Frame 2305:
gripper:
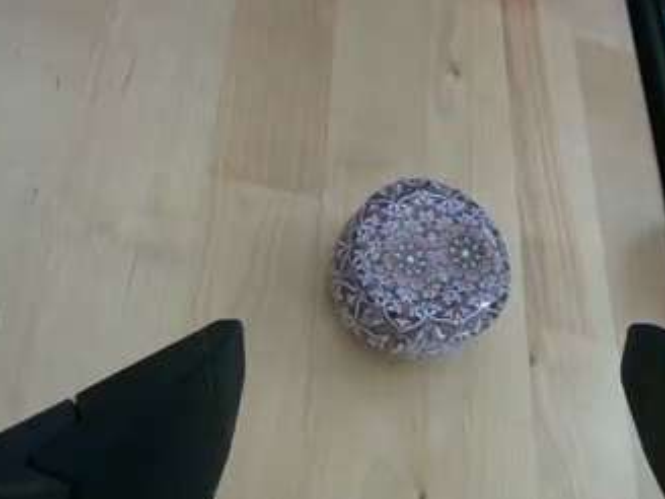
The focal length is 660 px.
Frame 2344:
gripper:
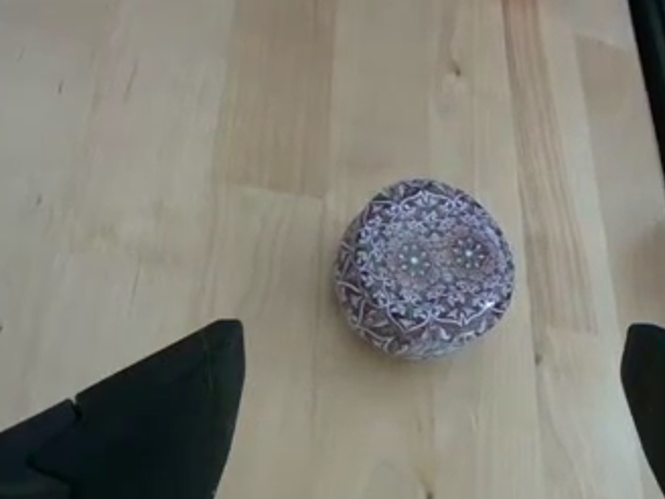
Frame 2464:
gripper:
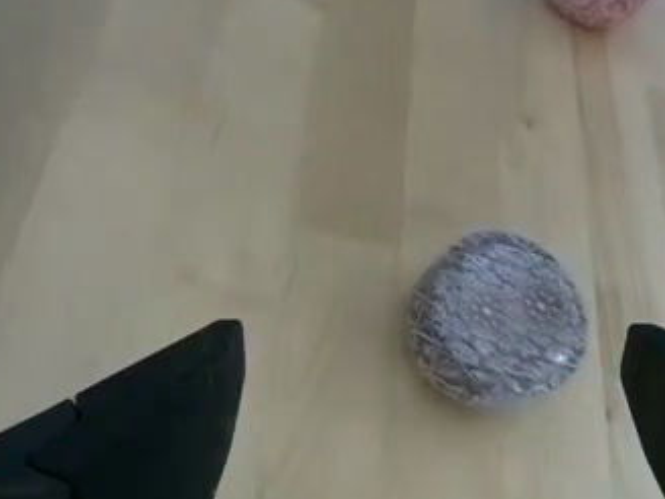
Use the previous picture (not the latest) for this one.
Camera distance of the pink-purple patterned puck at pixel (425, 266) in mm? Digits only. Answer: 231
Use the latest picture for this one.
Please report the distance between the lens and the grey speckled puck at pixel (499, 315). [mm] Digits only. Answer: 235
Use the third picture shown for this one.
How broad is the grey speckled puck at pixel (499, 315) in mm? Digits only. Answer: 66
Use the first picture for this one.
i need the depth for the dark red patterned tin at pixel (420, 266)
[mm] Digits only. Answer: 231
